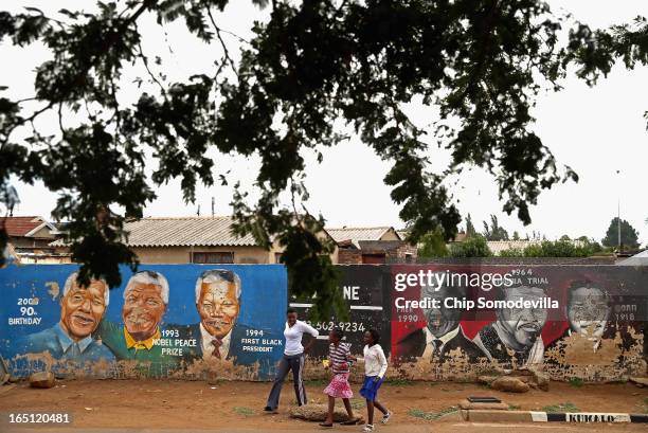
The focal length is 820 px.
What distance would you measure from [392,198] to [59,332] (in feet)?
33.2

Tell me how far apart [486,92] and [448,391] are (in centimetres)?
740

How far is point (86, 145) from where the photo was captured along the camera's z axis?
6.55m

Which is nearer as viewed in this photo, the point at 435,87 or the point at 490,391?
the point at 435,87

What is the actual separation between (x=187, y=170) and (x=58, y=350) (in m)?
10.2

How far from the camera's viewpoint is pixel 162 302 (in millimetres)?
16281

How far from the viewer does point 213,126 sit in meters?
7.42

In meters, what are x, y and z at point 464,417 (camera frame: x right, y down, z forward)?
(2.18, 3.13, 12.77)

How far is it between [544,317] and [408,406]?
3648 millimetres

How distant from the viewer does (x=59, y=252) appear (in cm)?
2989

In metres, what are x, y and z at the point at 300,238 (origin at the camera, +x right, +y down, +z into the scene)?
(-0.20, 0.19, 6.92)

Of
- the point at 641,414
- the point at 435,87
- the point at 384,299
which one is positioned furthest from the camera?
the point at 384,299

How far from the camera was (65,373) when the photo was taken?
16250 millimetres

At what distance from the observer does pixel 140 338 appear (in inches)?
638

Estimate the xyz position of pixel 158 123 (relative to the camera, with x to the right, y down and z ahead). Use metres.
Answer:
(-1.39, -0.78, 6.87)

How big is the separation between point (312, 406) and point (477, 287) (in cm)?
475

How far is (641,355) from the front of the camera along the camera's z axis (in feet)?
51.2

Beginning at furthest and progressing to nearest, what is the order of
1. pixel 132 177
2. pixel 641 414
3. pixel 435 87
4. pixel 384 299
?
pixel 384 299
pixel 641 414
pixel 435 87
pixel 132 177

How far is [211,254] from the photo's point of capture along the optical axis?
2897cm

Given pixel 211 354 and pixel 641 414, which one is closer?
pixel 641 414

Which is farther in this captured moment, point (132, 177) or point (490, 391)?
point (490, 391)

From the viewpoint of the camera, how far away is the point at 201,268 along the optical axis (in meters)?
16.3

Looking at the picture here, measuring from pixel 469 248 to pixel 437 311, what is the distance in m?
29.3
